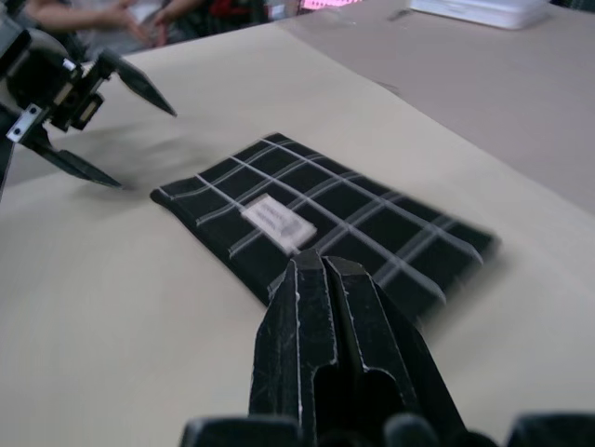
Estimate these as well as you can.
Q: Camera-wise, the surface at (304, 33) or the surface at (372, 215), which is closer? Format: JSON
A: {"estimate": "surface at (372, 215)"}
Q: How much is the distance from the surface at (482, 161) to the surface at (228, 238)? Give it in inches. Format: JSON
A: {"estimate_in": 8.3}
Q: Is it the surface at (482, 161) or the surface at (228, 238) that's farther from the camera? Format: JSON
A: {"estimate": "surface at (482, 161)"}
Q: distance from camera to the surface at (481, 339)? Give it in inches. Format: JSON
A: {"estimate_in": 7.3}
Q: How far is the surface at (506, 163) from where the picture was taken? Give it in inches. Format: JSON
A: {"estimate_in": 11.5}
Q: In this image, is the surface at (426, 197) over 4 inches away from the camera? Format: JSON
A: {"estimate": true}
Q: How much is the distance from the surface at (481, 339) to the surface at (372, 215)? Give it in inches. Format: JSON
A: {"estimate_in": 3.7}
